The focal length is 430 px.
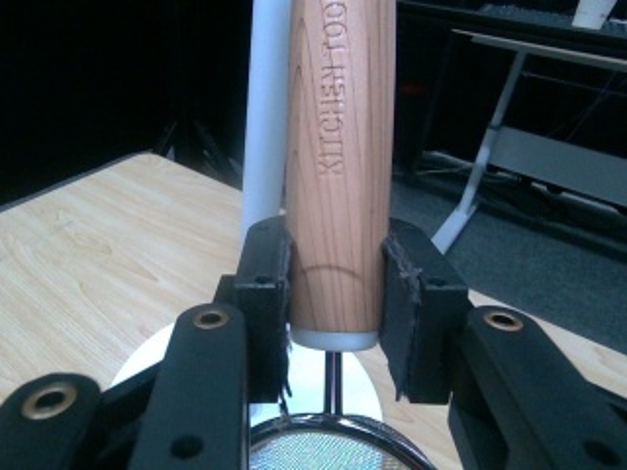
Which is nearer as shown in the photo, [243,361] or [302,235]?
[243,361]

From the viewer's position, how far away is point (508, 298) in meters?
1.376

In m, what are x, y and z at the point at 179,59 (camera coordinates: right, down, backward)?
(-0.436, -0.568, -1.350)

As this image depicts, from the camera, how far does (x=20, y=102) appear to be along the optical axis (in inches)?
45.77

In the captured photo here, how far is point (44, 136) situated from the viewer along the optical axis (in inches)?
49.57

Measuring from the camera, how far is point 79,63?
4.122ft

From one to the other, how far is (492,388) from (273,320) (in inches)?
1.47

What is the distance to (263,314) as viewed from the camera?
7.8 centimetres

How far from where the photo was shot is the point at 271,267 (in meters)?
0.083

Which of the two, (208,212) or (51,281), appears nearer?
(51,281)

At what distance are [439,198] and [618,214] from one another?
747mm

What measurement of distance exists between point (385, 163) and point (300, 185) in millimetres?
19

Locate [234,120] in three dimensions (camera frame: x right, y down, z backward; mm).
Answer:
(-311, -447, -1641)

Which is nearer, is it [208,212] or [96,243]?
[96,243]

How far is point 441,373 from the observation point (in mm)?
81

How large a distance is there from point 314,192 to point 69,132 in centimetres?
149.5

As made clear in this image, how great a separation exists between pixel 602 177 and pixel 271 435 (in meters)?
1.678

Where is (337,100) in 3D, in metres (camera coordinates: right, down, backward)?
(0.005, -0.029, -0.091)

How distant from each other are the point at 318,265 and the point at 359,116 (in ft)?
0.109

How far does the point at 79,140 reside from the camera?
1.363 metres

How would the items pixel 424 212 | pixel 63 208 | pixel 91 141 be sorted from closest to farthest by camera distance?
pixel 63 208 < pixel 91 141 < pixel 424 212

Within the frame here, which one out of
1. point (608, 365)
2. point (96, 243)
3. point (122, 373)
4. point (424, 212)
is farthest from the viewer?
point (424, 212)

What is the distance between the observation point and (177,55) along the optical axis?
1.343m
